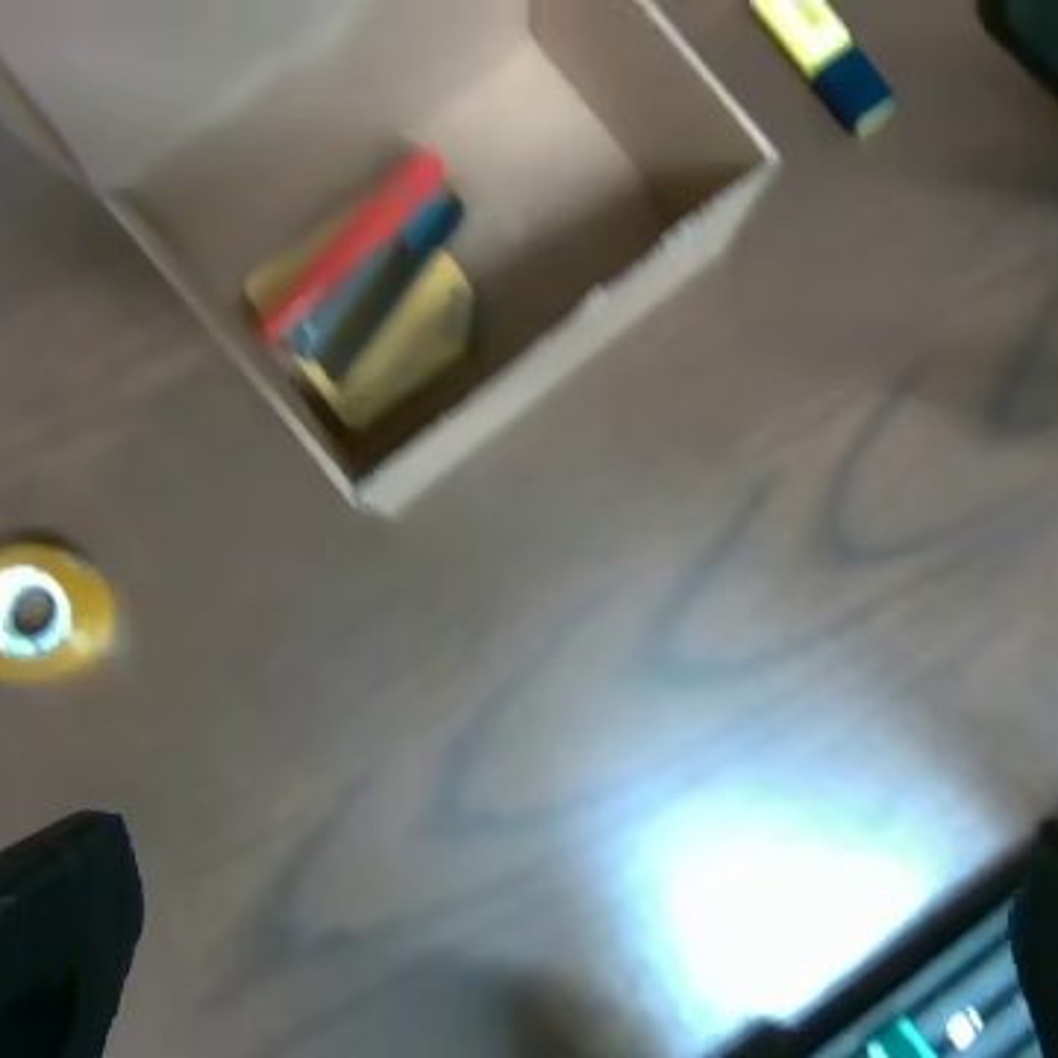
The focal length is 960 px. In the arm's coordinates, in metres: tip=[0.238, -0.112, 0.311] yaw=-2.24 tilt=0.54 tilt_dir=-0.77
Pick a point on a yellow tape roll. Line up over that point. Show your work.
Yellow tape roll: pixel (36, 603)
Where the gripper would land: (519, 667)
Offset right in the picture ≈ -0.207 m
Offset up in the picture ≈ 0.025 m
Picture right, in the arm's axes = (cos(yaw), sin(yaw)) = (cos(-2.24), sin(-2.24)) = (-0.620, -0.784)
Picture up, in the arm's axes = (-sin(yaw), cos(yaw)) = (0.784, -0.620)
Move = offset right × picture right + offset up × picture up = -0.207 × (-0.620, -0.784) + 0.025 × (0.784, -0.620) = (0.148, 0.147) m
Goal = tip + move = (0.238, -0.112) + (0.148, 0.147) = (0.386, 0.035) m
Length of the move = √(0.148² + 0.147²) = 0.209 m
Lined up before moving (within 0.02 m)? 0.209 ≥ 0.02, so no
